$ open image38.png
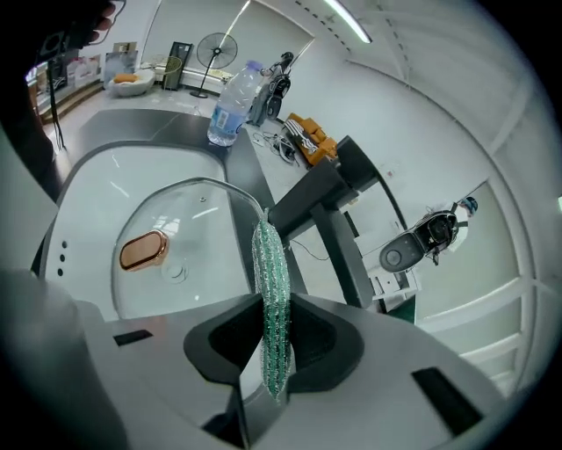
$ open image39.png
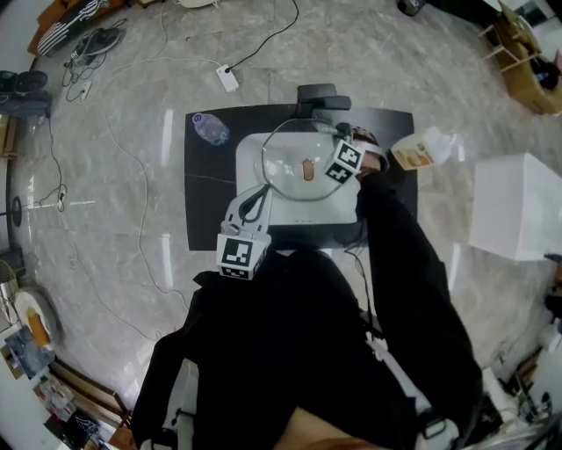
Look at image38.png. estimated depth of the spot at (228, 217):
7.9 inches
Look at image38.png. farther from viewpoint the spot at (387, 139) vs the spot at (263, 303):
the spot at (387, 139)
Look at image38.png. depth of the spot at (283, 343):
3.2 inches
